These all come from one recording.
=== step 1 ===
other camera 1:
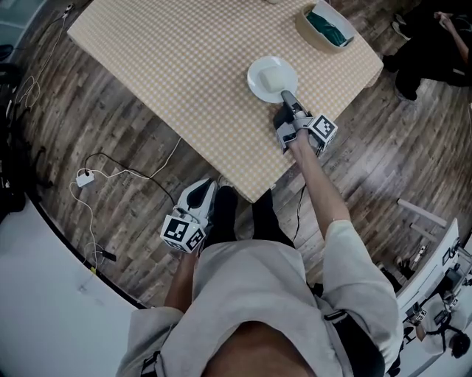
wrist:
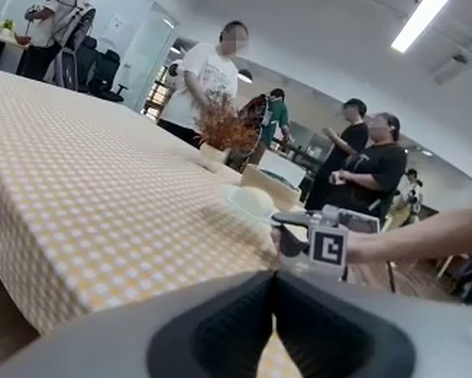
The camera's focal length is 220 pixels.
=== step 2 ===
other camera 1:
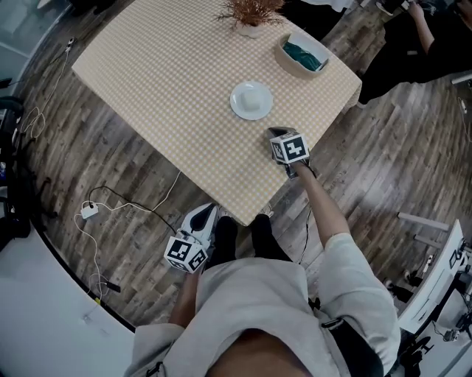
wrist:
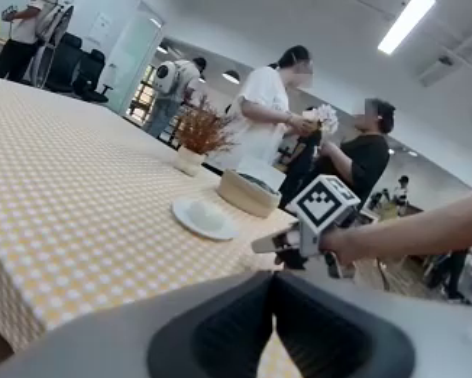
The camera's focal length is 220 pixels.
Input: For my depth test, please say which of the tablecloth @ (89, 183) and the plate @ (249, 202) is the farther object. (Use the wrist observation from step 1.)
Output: the plate
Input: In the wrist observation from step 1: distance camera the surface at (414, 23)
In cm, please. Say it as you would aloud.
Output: one hundred forty-four centimetres
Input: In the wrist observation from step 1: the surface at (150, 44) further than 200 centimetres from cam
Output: yep
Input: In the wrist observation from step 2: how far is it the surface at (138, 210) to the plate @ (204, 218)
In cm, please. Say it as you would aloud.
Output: fourteen centimetres
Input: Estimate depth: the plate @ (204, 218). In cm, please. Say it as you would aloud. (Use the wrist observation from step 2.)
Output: forty-eight centimetres
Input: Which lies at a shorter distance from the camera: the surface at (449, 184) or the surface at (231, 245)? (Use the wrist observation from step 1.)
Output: the surface at (231, 245)
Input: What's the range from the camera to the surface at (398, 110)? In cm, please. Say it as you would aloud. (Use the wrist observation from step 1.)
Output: three hundred five centimetres
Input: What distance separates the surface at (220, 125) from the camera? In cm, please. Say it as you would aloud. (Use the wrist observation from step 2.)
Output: seventy-one centimetres
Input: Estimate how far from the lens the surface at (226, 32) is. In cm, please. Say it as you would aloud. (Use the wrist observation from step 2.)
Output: three hundred sixty-three centimetres
